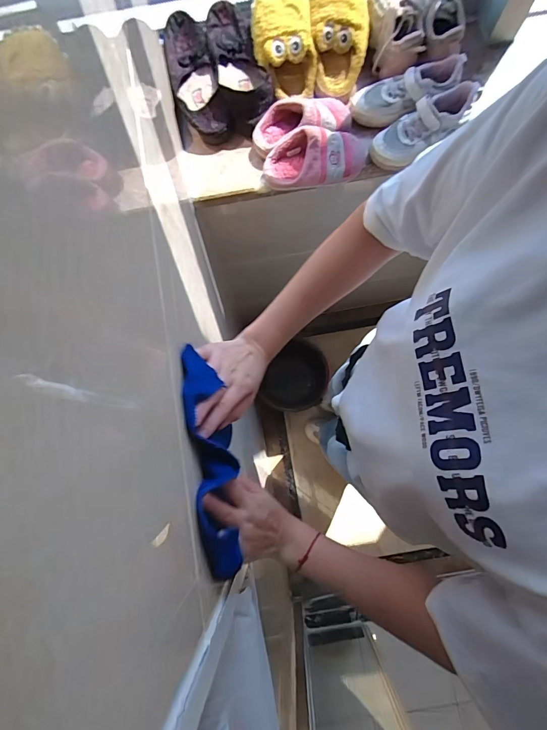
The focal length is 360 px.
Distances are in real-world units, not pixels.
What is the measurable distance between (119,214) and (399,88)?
0.544 meters

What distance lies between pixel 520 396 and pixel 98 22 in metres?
1.011

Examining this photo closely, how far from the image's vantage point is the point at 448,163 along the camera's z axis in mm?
301

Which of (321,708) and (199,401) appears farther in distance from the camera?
(321,708)

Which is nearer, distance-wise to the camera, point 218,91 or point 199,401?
point 199,401

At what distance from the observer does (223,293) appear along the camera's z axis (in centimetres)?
108.2

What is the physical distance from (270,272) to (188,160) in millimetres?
404

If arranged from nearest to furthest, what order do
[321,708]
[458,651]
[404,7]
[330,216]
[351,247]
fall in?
1. [458,651]
2. [351,247]
3. [404,7]
4. [330,216]
5. [321,708]

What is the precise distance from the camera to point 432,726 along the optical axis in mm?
1093

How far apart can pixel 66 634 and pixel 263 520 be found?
302 millimetres

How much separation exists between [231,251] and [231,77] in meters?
0.338

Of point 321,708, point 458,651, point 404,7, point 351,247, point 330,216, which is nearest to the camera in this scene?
point 458,651

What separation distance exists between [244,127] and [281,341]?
0.451 meters

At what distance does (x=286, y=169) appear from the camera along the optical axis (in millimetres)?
644

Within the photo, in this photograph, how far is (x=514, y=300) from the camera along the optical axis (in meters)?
0.232

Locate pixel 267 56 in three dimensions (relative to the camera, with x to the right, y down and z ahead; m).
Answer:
(-0.010, -0.539, 0.631)

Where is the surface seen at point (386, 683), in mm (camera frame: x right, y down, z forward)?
(357, 1010, 1144)

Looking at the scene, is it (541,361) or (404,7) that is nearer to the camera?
(541,361)

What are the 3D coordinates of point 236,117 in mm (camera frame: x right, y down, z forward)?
(-67, -445, 651)

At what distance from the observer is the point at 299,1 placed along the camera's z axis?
0.612 meters

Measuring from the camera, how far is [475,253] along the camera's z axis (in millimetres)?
268

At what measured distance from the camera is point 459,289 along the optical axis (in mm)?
268

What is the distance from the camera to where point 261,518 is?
1.369 feet
